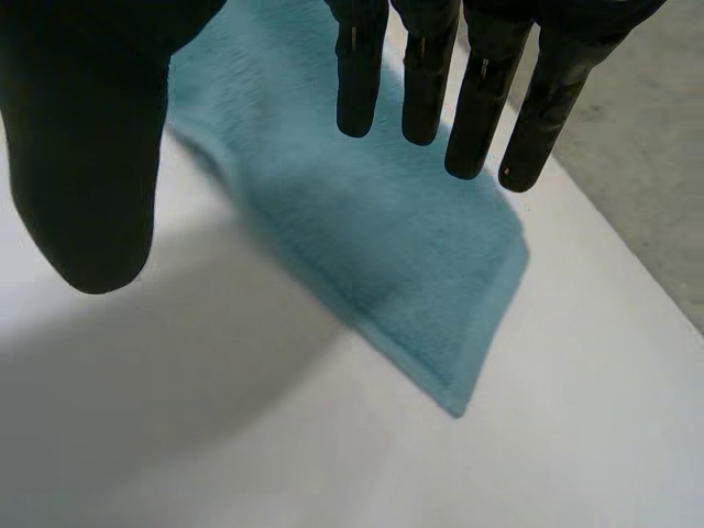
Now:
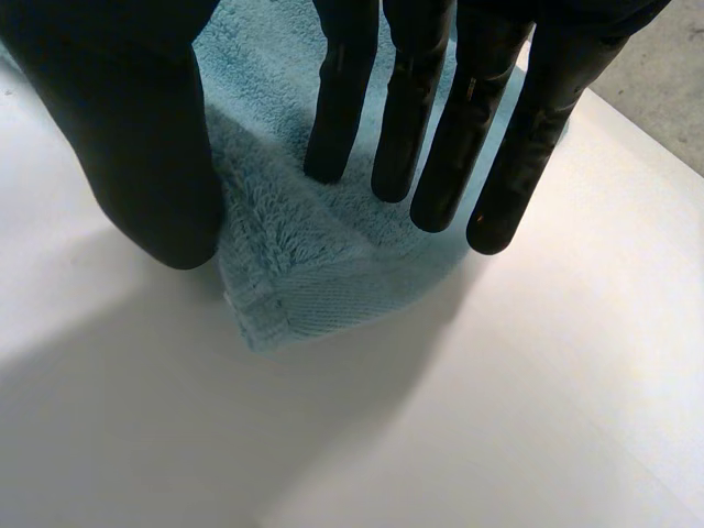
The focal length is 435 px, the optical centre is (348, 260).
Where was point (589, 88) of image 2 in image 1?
[617, 233]
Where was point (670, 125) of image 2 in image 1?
[685, 287]
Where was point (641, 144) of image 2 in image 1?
[657, 308]
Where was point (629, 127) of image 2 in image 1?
[648, 283]
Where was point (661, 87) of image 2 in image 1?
[684, 252]
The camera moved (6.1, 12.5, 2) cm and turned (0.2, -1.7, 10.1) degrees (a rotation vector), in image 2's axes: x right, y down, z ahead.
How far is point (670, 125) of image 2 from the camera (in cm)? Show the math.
Match in image 1: (685, 287)
Lens distortion: small
Corrected for the turn = (685, 287) rotated by (-0.2, 1.7, -10.1) degrees = (706, 227)
Disparity in y = 227 - 125 = 102 px
Pixels from centre = 227 - 260 = -33 px
Depth = (focal length × move down - pixels from centre × move ahead) / disparity = (435 × 12.5 - (-33) × 2) / 102 = (5437.5 - (-66)) / 102 = 5503.5 / 102 = 54.0 cm
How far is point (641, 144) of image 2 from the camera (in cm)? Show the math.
Match in image 1: (657, 308)
Lens distortion: small
Corrected for the turn = (657, 308) rotated by (-0.2, 1.7, -10.1) degrees = (681, 253)
Disparity in y = 253 - 144 = 109 px
Pixels from centre = 253 - 260 = -7 px
Depth = (focal length × move down - pixels from centre × move ahead) / disparity = (435 × 12.5 - (-7) × 2) / 109 = (5437.5 - (-14)) / 109 = 5451.5 / 109 = 50.0 cm
